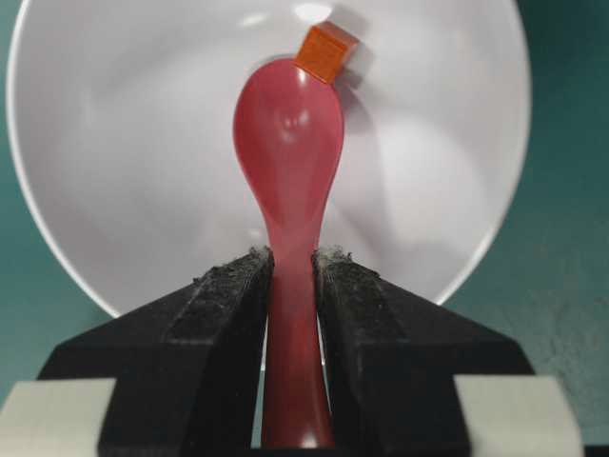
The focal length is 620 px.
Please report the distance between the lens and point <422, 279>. ~183 mm
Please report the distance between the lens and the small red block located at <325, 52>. ~186 mm
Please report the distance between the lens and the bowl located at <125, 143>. ~223 mm
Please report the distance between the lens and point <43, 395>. ~77 mm
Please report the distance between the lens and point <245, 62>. ~229 mm
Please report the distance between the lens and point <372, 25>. ~212 mm
